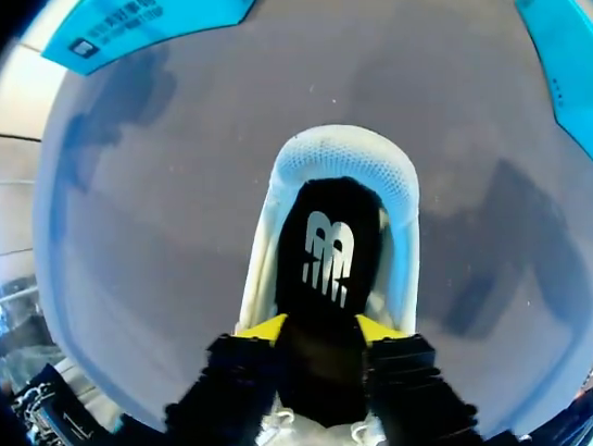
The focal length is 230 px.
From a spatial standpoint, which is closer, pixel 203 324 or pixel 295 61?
pixel 295 61

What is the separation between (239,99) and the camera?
177 mm

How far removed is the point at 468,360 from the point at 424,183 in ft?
0.653

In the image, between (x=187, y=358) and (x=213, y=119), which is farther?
(x=187, y=358)

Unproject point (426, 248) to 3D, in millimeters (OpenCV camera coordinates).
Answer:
(105, 20, 163)

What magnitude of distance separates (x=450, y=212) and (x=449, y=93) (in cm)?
11.4

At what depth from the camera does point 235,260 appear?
185 millimetres

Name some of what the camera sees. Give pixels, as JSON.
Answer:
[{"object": "black insole", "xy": [328, 265]}]

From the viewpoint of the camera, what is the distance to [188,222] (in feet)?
0.620

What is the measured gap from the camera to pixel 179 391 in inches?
8.25

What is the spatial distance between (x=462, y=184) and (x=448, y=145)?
3.6cm

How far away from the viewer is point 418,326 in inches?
6.60

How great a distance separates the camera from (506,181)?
147 mm

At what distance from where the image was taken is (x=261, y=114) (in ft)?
0.574

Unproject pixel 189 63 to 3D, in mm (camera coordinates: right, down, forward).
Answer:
(-120, -170, 182)

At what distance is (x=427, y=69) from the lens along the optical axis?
15.2 cm

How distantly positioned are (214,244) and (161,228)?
0.063 meters

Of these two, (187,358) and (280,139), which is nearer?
(280,139)
